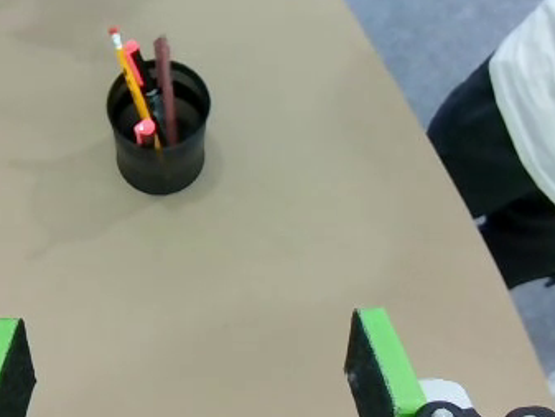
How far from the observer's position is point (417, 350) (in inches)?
20.51

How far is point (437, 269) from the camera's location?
1.801 feet

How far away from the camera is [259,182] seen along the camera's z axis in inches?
21.76

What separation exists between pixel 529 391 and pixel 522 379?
0.044 feet

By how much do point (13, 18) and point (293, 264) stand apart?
1.281 feet

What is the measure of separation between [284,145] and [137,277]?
186 millimetres

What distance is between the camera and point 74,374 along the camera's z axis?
0.468m

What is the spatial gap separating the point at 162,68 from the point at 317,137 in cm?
18.7

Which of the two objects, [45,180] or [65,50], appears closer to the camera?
[45,180]

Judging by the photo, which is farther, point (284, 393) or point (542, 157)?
point (542, 157)

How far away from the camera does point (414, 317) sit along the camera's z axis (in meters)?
0.531

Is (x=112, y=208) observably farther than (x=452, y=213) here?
No

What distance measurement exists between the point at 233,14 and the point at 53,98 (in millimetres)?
210

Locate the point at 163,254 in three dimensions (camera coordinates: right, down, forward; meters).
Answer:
(-0.098, 0.041, 0.515)

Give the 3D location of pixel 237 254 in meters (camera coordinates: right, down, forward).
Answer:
(-0.034, 0.041, 0.526)

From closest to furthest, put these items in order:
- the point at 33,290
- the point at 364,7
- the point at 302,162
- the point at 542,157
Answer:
the point at 33,290
the point at 302,162
the point at 542,157
the point at 364,7

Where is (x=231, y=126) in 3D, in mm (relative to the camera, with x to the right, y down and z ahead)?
(-44, -79, 568)

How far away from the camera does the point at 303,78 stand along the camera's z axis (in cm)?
59.8

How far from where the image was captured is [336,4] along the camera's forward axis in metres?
0.639

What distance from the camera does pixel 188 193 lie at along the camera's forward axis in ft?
1.768

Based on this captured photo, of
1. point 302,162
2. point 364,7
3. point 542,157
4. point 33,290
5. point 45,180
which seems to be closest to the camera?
point 33,290

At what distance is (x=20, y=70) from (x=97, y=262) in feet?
0.724

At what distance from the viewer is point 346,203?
55.8 centimetres
